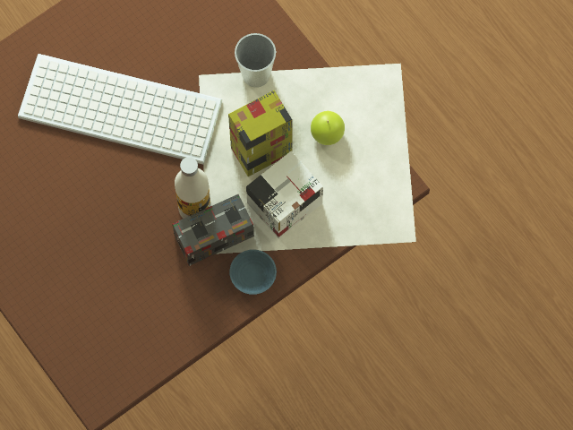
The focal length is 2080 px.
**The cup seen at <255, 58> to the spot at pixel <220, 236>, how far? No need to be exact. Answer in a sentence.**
Measured in 3D, the distance from the cup seen at <255, 58> to the spot at pixel <220, 236> is 0.4 m.

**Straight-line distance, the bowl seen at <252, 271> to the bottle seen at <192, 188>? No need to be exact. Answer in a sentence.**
Between the bowl seen at <252, 271> and the bottle seen at <192, 188>, the distance is 0.2 m.

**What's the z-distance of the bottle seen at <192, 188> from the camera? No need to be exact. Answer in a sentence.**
From where the picture was taken, the bottle seen at <192, 188> is about 3.7 m away.

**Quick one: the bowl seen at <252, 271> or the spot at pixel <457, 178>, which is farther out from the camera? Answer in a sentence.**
Of the pair the spot at pixel <457, 178> and the bowl seen at <252, 271>, the one farther out is the spot at pixel <457, 178>.

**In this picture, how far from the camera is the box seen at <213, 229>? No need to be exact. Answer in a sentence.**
The box seen at <213, 229> has a depth from the camera of 3.7 m.

